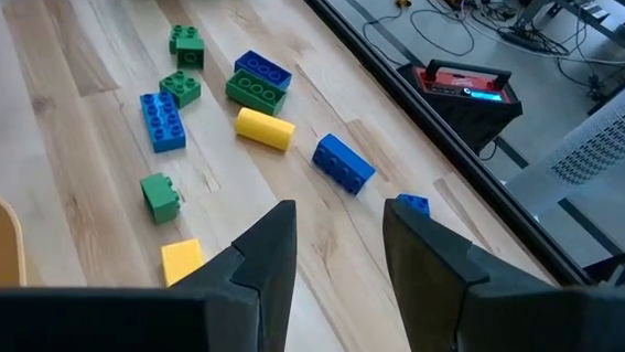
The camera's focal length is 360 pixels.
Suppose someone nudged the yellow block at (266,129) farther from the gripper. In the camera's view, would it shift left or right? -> left
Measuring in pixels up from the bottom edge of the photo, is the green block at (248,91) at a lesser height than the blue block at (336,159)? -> no
